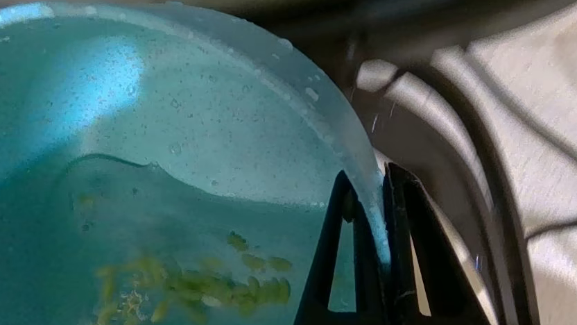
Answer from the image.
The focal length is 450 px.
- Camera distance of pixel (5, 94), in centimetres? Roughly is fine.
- ~13cm
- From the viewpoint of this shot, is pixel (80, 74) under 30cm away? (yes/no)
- Yes
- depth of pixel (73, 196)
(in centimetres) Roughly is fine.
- ~17cm
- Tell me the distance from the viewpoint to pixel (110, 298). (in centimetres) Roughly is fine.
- ~16cm
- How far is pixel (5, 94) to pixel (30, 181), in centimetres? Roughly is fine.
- ~4cm
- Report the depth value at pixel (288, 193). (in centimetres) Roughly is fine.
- ~17cm
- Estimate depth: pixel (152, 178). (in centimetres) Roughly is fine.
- ~17cm
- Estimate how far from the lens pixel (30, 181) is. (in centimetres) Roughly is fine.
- ~16cm
